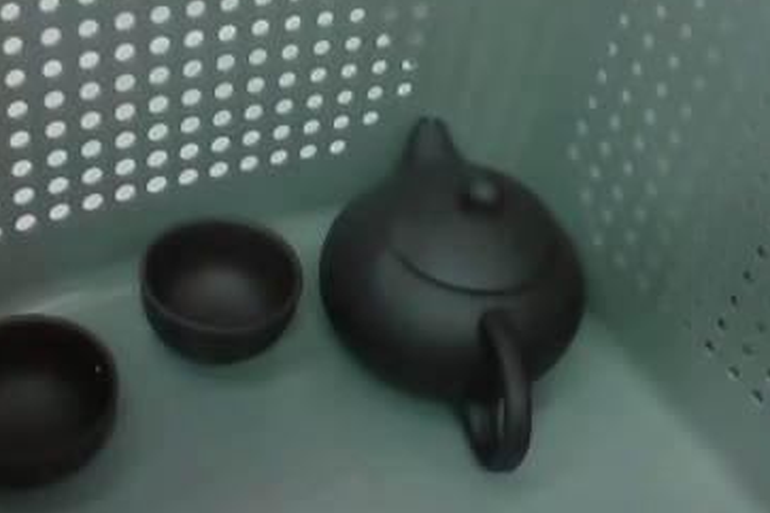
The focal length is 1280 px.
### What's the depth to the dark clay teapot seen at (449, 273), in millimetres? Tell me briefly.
Along the camera's viewing axis, the dark clay teapot seen at (449, 273) is 383mm out.

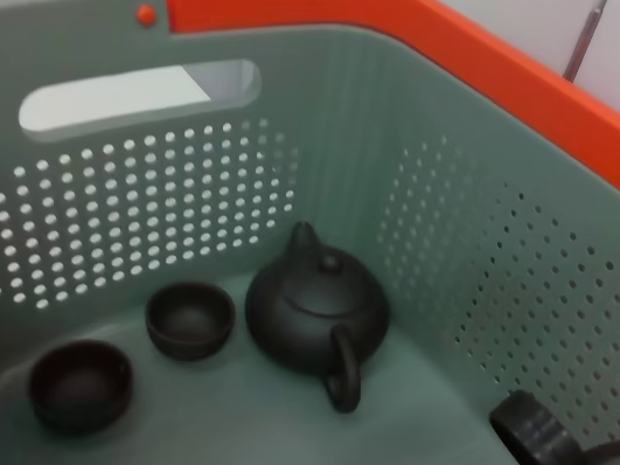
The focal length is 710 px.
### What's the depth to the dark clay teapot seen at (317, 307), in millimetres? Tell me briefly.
Along the camera's viewing axis, the dark clay teapot seen at (317, 307) is 388mm out.

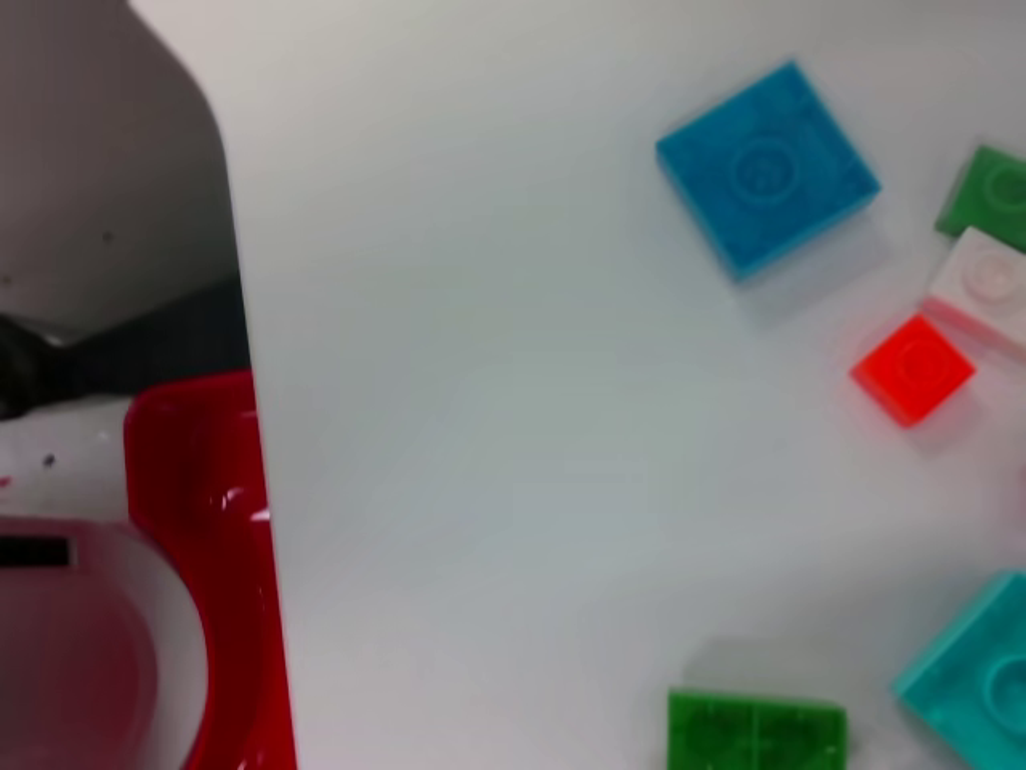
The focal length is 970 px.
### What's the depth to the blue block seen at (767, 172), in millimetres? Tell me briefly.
Along the camera's viewing axis, the blue block seen at (767, 172) is 193mm out.

